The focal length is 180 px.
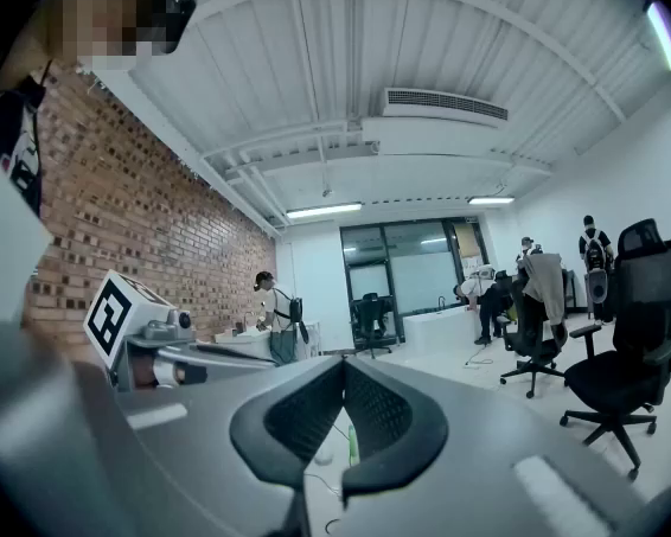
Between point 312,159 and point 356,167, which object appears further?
point 356,167

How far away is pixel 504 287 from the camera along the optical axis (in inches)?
100.71

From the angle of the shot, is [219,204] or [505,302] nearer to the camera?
[219,204]

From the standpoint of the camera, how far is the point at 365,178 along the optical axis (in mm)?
2695

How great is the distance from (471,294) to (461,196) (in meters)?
2.324

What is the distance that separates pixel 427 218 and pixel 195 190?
4.368 m

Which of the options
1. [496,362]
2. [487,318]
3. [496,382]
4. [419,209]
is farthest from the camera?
[419,209]

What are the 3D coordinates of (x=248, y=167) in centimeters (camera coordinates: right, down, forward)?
(-102.7, -117.3, 183.6)

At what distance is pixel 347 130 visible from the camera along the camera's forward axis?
57.29 inches

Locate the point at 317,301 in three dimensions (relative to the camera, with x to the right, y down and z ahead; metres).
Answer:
(-0.359, 0.644, 3.435)

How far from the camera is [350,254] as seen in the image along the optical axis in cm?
384.0

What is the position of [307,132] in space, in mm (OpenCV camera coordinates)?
(-285, -1325, 1496)

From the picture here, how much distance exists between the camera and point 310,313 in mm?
3387

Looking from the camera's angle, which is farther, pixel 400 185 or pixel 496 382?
pixel 400 185

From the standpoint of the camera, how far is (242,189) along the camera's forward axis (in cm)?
242.8

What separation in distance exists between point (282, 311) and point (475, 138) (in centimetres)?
286.0

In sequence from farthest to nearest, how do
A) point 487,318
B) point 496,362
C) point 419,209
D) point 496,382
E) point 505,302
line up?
point 419,209 > point 505,302 > point 487,318 > point 496,362 > point 496,382

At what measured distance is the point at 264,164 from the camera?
2.043 meters

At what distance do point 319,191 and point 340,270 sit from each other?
5.082 feet

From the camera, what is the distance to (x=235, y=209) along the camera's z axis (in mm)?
2331

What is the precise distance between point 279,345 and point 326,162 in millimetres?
2141

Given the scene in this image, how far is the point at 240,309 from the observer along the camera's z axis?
2.129m

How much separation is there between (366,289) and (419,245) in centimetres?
157.0
